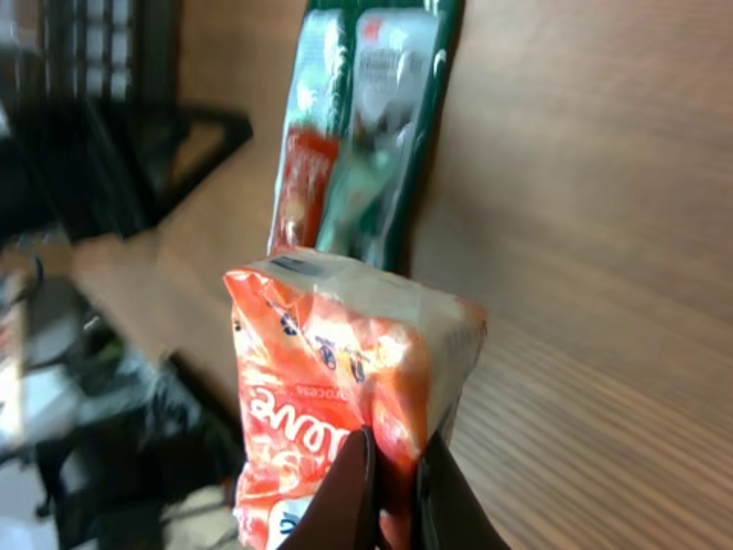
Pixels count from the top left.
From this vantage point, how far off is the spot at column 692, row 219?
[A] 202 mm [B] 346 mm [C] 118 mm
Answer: A
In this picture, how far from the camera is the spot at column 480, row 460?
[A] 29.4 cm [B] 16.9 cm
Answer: A
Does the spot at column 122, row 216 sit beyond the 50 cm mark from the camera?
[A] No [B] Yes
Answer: A
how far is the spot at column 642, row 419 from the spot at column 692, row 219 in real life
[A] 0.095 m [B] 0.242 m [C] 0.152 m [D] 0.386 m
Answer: A
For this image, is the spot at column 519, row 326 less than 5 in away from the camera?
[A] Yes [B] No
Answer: B
